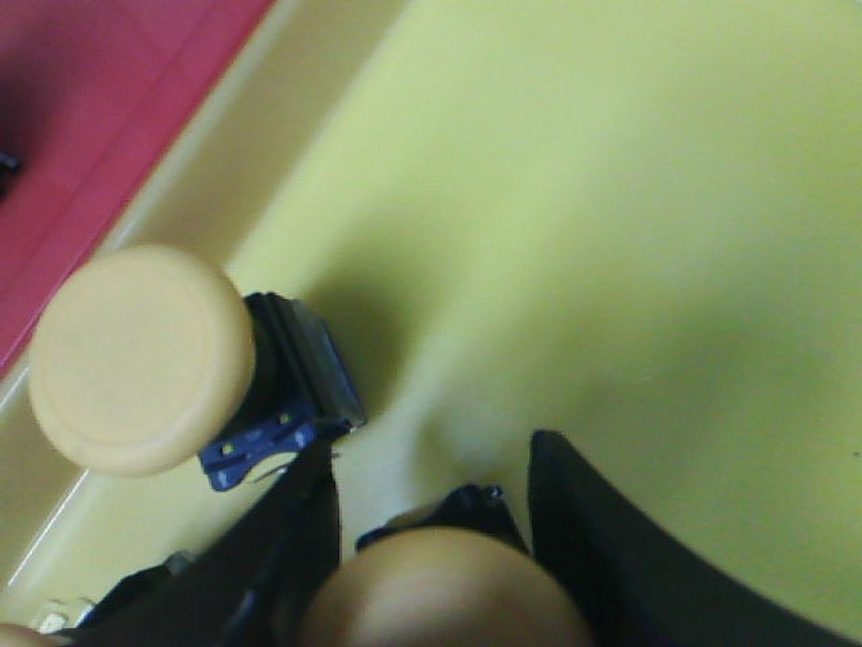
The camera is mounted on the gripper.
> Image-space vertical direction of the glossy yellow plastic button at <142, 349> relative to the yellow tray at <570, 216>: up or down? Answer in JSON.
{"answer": "down"}
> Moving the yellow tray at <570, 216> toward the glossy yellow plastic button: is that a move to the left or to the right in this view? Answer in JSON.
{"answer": "left"}
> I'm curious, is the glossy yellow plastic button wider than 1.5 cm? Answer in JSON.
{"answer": true}
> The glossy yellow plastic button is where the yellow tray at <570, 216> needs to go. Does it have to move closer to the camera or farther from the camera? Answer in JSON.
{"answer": "closer"}
